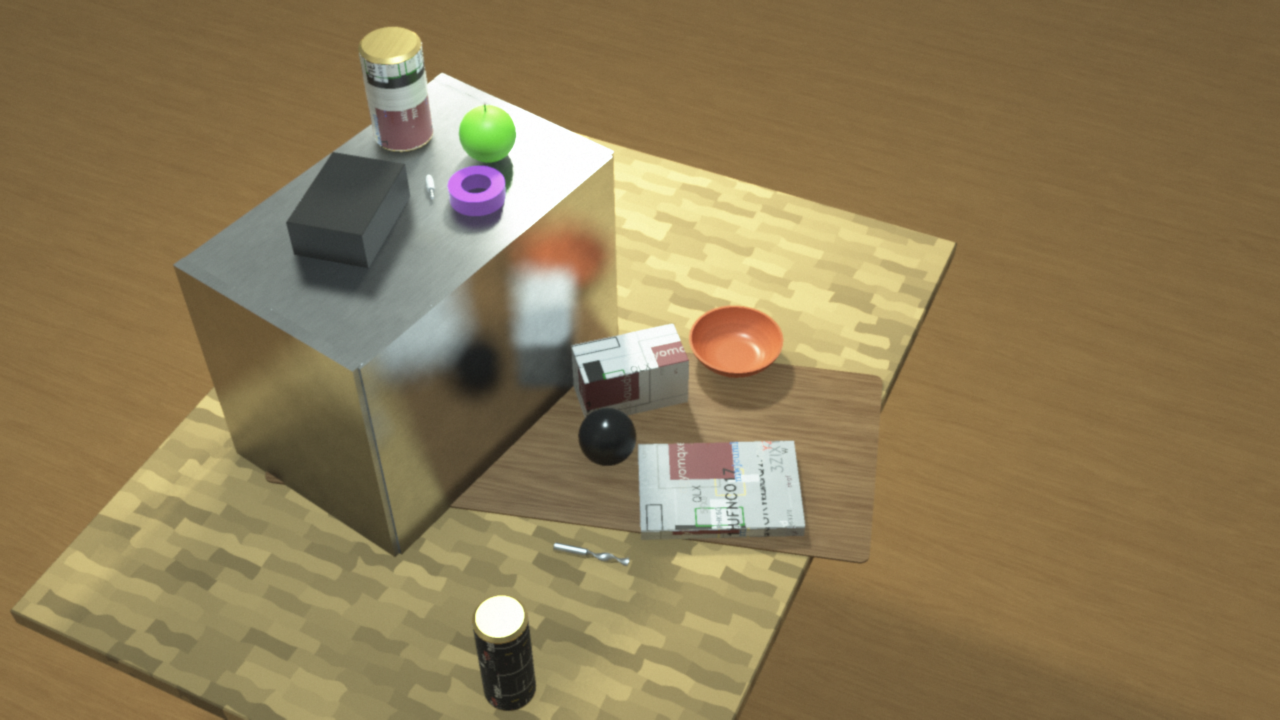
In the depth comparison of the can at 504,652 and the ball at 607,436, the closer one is the can.
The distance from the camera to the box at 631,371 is 1.6 m.
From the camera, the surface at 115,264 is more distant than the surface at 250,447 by 1.4 m.
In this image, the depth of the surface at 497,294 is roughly 1.5 m.
